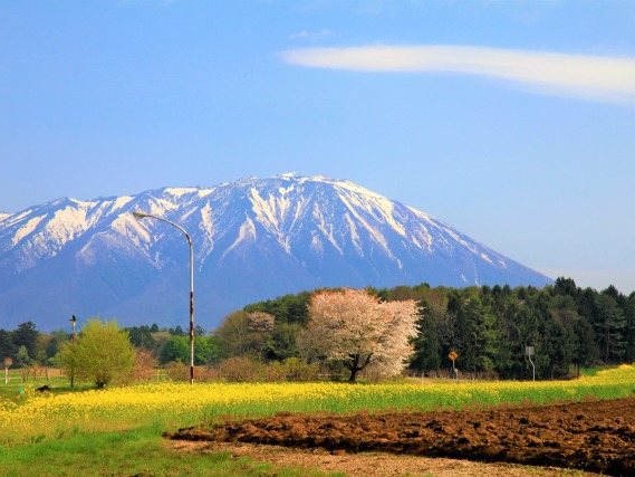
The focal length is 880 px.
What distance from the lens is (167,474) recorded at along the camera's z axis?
21686 mm

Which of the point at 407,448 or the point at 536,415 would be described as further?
the point at 536,415

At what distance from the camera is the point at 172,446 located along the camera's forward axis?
2640cm

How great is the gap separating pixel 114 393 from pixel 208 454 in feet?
68.1

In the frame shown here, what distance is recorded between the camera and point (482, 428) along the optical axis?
26.5 meters

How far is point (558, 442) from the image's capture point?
72.4 feet

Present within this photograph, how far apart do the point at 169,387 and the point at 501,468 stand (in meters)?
30.7

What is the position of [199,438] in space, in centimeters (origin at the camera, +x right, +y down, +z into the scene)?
(-373, 630, 2767)

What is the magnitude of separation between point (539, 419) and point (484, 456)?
9135mm

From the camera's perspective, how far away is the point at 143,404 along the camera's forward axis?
36.0 metres

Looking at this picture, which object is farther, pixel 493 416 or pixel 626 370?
pixel 626 370

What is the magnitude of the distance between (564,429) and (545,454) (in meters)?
5.66

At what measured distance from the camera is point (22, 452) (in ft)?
82.6

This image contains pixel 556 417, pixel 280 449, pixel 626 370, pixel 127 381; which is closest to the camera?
pixel 280 449

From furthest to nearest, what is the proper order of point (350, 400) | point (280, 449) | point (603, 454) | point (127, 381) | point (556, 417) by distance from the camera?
point (127, 381) > point (350, 400) > point (556, 417) > point (280, 449) > point (603, 454)

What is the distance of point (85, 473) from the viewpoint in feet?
73.6

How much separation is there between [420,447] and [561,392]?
86.0 feet

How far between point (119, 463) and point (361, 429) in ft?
24.7

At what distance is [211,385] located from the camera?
160 feet

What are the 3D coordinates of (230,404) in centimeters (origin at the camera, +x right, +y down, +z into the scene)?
(-362, 692, 3655)

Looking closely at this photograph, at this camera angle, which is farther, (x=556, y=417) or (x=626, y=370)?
(x=626, y=370)

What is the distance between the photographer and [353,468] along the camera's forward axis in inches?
837

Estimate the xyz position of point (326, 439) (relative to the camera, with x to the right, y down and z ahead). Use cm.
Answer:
(26, 581, 2539)
